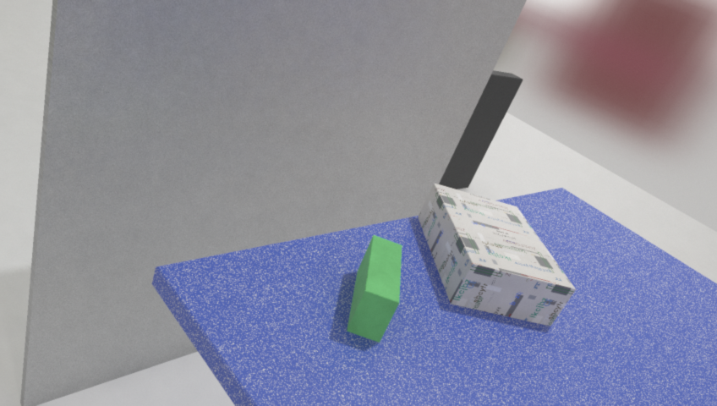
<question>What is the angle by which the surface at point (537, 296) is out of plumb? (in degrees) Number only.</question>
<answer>0</answer>
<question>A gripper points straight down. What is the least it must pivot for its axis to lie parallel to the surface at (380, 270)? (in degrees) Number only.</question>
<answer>90</answer>
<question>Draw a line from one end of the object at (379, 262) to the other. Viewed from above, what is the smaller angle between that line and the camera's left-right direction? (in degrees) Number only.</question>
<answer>84</answer>
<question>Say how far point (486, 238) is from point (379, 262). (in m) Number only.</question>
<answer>0.23</answer>
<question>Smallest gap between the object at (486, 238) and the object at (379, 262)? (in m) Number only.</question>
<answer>0.10</answer>
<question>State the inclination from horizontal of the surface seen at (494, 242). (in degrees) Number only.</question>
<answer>0</answer>
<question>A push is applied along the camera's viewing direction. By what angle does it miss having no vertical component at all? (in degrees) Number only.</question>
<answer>26</answer>
